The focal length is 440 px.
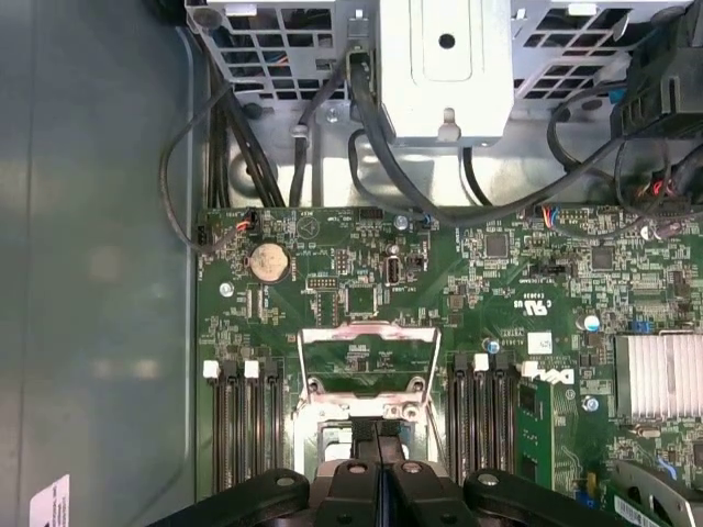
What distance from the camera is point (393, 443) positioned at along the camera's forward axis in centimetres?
13.7

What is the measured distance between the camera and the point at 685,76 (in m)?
0.165

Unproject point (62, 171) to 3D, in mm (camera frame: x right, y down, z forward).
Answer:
(-81, -27, 122)

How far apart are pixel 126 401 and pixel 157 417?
0.105 ft

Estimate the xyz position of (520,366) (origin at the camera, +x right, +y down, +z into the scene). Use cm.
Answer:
(8.7, 5.0, 22.0)

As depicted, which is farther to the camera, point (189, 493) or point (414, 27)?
point (189, 493)

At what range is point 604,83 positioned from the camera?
22.4 cm

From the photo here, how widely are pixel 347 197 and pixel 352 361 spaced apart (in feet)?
0.304

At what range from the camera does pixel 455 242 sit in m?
0.237

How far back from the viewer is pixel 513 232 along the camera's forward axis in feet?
0.778

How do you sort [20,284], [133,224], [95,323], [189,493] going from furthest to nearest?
[189,493] → [133,224] → [95,323] → [20,284]

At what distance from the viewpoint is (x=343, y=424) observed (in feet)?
0.696

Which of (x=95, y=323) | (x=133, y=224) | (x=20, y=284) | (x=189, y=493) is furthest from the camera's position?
(x=189, y=493)

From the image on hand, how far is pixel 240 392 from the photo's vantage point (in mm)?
228

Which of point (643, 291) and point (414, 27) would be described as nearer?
point (414, 27)

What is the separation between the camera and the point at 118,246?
157 millimetres

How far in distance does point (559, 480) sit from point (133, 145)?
26.1cm

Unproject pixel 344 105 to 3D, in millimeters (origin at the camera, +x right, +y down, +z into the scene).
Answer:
(-3, -94, 250)

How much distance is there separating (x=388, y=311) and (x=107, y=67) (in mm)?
164

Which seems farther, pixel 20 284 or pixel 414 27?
pixel 414 27

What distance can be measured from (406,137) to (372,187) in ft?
0.308

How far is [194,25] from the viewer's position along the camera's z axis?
183 millimetres

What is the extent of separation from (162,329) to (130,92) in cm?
10.0
